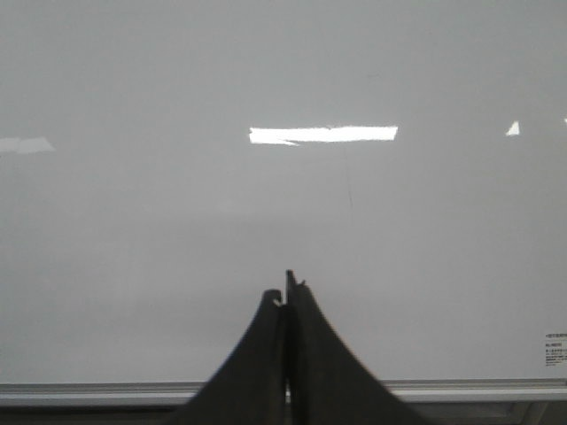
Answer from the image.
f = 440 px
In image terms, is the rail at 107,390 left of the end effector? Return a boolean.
True
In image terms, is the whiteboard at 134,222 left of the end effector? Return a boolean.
True
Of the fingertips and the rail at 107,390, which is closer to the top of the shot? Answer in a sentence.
The fingertips are nearer the top of the shot than the rail at 107,390.
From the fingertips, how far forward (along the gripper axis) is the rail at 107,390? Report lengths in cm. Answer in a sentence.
The gripper's remaining advance to be level with the rail at 107,390 is 19.2 cm.
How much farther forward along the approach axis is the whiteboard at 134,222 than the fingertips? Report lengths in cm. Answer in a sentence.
Only counting the approach direction, the whiteboard at 134,222 is forward of the fingertip plane by 22.7 cm.
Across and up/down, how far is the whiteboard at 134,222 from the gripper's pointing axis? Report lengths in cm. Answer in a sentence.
Aligning the claw with the whiteboard at 134,222 in gripper coordinates takes 12.3 cm to the left and 6.9 cm down.
